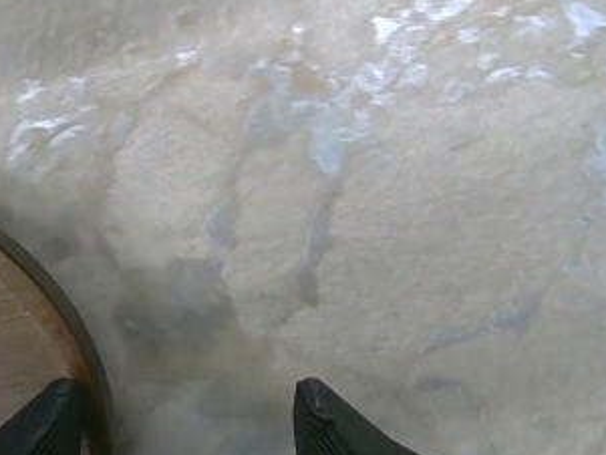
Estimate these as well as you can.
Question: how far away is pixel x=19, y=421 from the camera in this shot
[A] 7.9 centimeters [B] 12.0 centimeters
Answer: B

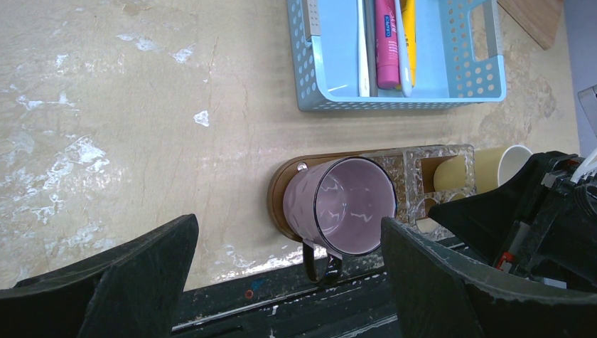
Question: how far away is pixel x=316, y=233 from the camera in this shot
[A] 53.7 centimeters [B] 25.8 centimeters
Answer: B

